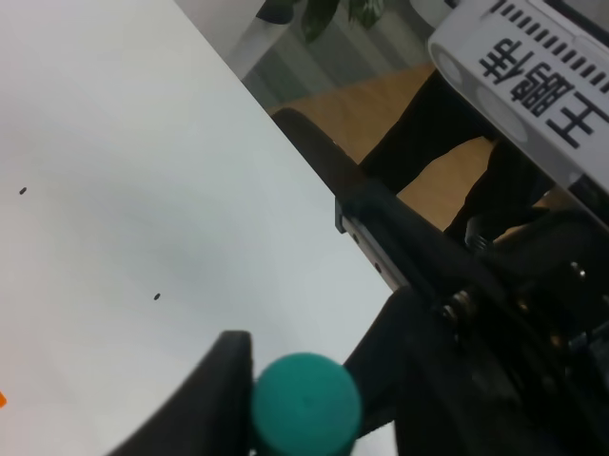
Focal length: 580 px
Input: Depth estimate for point (102, 290), please. Use centimeters.
Output: 42.5 centimeters
Input: Farther one, point (297, 216) or point (100, 370)?
Output: Point (297, 216)
Input: Estimate how far from the lens point (317, 193) is. Use centimeters.
Output: 68.4 centimeters
